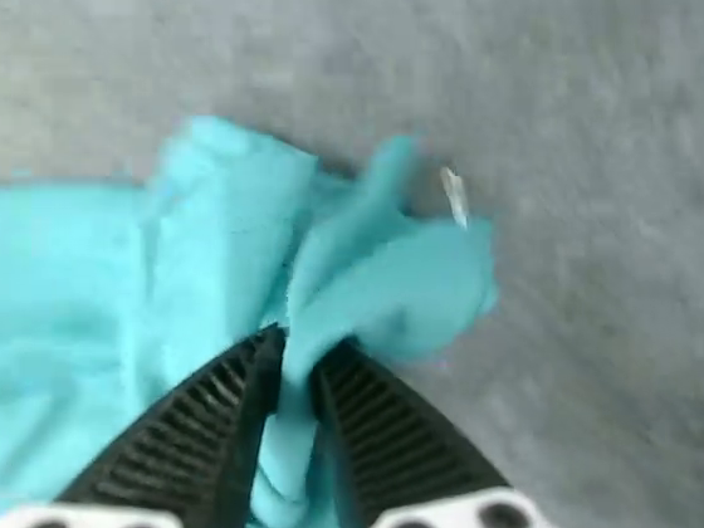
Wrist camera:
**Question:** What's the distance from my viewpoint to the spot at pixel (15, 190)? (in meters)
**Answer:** 0.216 meters from the camera.

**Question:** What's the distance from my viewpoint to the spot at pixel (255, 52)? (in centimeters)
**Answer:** Estimated at 19.8 centimeters.

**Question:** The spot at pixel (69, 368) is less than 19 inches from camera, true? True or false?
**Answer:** True.

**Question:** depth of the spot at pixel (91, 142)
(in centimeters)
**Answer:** About 20.9 centimeters from the camera.

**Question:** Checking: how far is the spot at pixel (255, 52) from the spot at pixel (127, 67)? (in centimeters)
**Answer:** 4.8 centimeters or so.

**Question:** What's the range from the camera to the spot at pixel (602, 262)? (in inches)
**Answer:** Its depth is about 7.8 inches.

